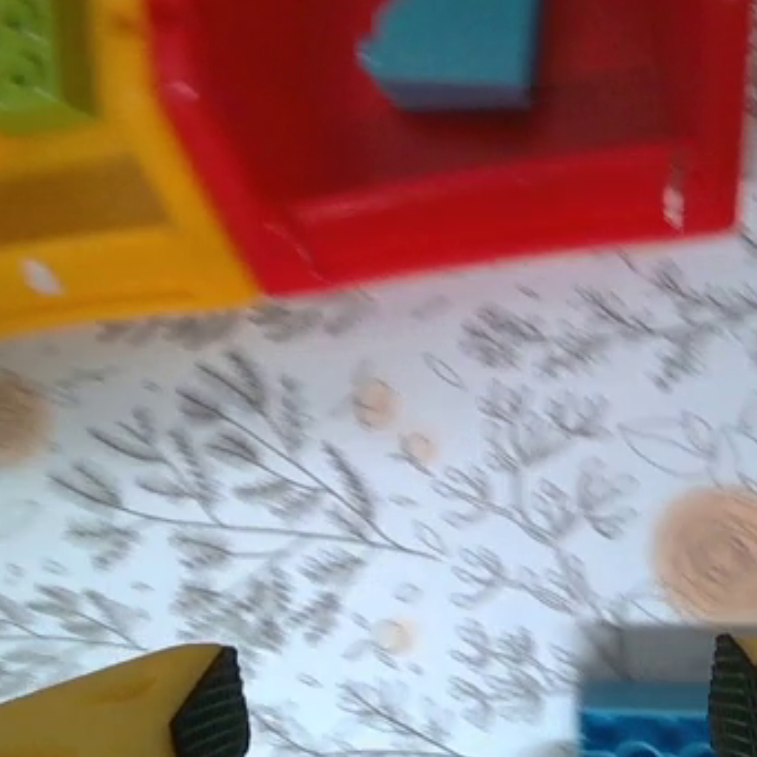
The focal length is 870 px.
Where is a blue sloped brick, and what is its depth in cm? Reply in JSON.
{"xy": [460, 36], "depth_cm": 21.2}
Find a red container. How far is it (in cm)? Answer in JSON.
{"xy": [482, 196], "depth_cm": 20.2}
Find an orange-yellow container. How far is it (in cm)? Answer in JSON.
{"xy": [16, 274], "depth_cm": 22.3}
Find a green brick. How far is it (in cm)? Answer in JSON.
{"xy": [16, 7], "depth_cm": 24.4}
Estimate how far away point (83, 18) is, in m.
0.260
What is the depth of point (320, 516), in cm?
25.2
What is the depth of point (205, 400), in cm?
25.8
